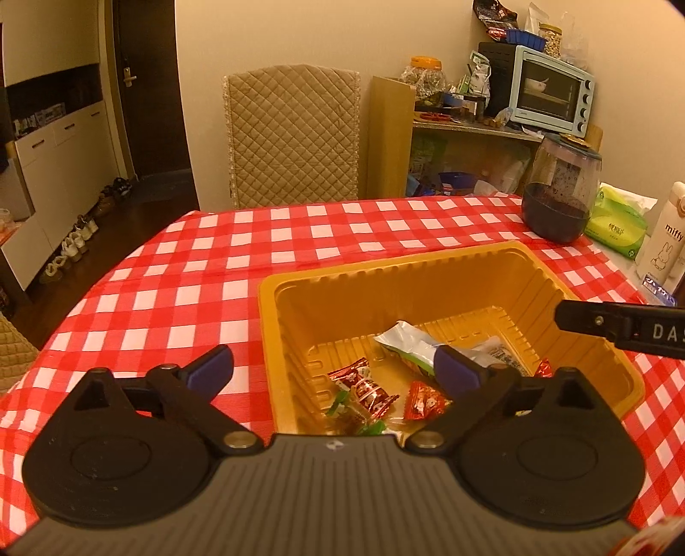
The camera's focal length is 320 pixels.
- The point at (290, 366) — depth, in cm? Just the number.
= 20.7
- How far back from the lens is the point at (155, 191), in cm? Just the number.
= 239.2
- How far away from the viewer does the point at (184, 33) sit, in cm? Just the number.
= 84.4
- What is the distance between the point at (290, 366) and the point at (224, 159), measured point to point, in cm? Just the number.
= 117.7
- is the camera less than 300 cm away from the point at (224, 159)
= Yes
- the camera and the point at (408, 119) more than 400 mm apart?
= Yes
